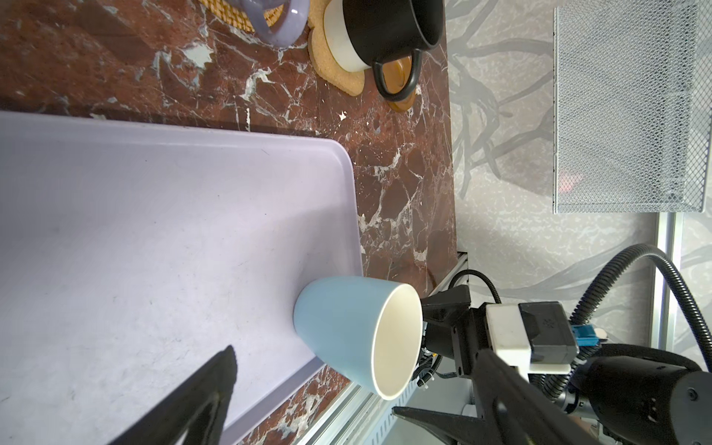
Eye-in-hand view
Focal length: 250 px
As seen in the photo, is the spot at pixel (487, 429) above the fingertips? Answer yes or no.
No

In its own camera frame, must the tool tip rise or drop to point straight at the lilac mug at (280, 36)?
Up

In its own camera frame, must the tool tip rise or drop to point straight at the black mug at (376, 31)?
Up

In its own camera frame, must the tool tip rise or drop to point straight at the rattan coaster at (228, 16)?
Up

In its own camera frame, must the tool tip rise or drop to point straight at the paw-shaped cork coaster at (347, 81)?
Up

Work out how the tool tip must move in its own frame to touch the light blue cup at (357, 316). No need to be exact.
3 mm right, 56 mm down and 77 mm forward

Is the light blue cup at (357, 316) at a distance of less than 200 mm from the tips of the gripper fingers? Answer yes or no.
Yes

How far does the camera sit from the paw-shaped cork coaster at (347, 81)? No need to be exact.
Approximately 302 mm

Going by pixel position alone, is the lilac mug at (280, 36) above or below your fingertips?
Above

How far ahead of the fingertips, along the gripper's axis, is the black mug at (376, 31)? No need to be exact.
Approximately 227 mm

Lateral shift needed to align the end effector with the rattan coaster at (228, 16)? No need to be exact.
96 mm left

